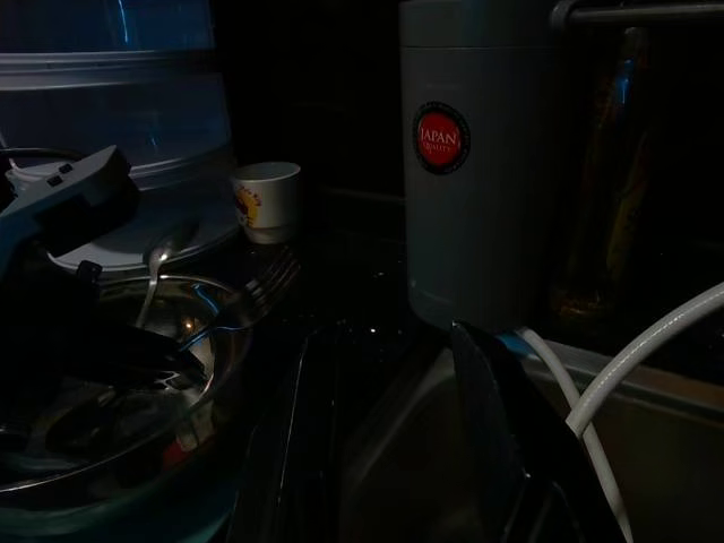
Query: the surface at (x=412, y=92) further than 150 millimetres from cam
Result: yes
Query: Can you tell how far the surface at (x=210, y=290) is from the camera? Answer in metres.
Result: approx. 0.302 metres
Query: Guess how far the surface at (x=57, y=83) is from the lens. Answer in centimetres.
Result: approx. 40.7 centimetres
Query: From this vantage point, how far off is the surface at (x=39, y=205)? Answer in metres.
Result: approx. 0.189 metres
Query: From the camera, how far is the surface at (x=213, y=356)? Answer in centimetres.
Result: approx. 26.8 centimetres
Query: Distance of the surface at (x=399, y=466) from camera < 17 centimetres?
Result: no
